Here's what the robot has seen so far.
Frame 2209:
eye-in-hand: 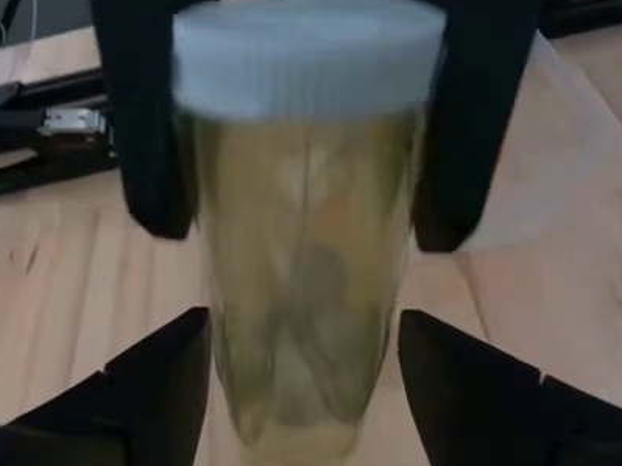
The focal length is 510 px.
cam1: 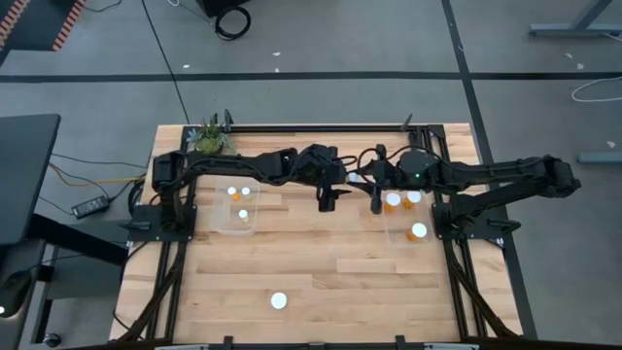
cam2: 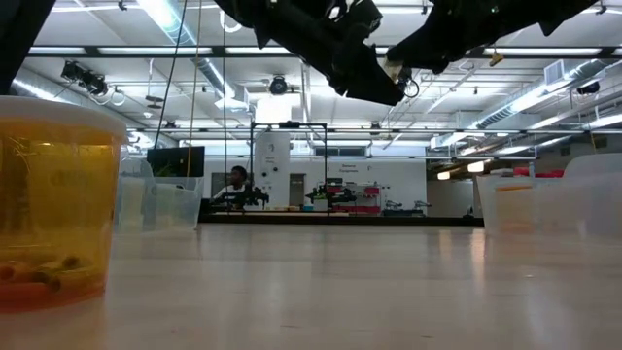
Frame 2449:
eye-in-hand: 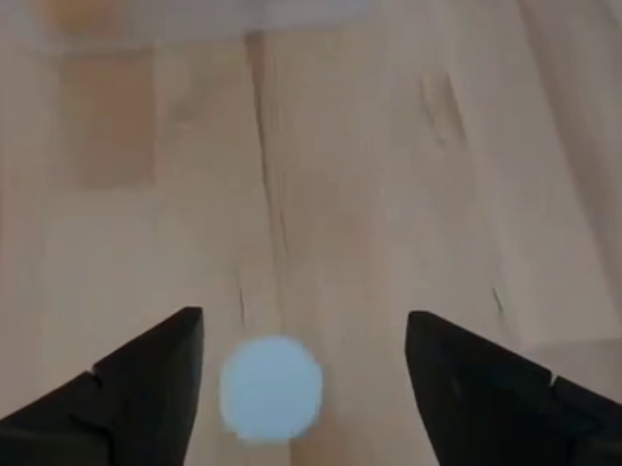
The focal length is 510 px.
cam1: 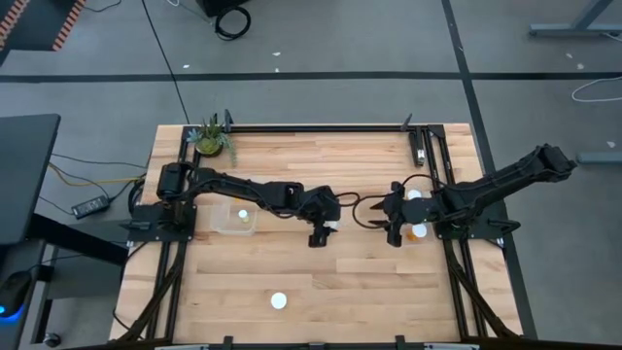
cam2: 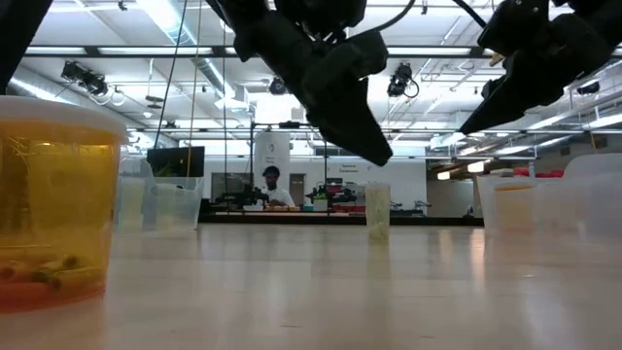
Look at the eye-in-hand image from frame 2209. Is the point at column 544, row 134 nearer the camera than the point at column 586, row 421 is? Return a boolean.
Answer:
false
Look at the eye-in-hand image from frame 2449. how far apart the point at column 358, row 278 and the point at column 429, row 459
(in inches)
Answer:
about 2.8 inches
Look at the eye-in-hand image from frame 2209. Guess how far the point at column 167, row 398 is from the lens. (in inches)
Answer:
about 2.9 inches
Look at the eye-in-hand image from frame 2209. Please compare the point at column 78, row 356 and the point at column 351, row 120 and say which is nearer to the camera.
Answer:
the point at column 351, row 120
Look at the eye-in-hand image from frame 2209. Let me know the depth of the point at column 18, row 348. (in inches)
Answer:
about 12.6 inches
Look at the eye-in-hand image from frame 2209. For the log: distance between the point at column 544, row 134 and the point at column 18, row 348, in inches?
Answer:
about 15.5 inches
